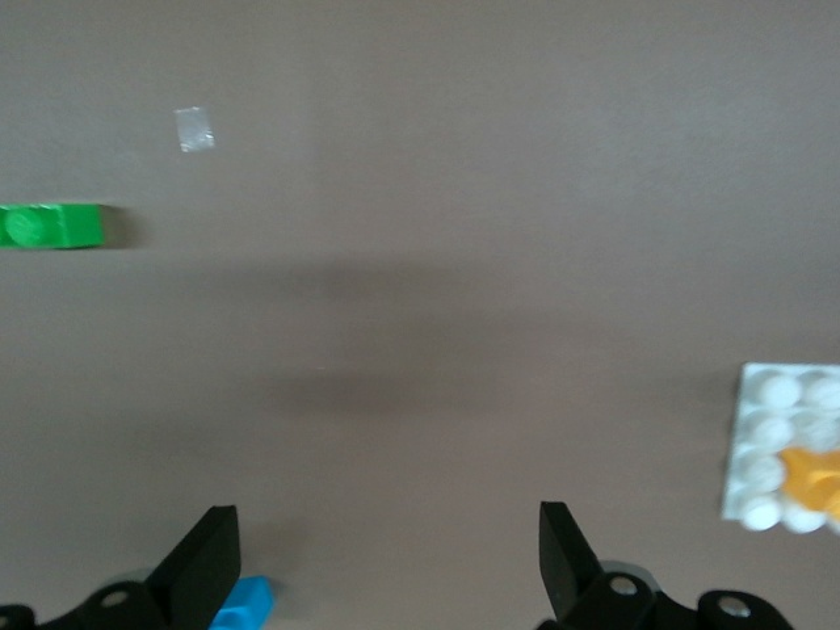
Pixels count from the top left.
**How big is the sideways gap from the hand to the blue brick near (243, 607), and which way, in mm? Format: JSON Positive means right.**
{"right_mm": -139}

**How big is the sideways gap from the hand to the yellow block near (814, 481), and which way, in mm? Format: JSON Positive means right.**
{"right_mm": 286}

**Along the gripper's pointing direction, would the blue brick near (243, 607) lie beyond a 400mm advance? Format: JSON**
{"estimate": false}

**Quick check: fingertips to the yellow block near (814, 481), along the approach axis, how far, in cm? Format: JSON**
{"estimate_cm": 18.8}

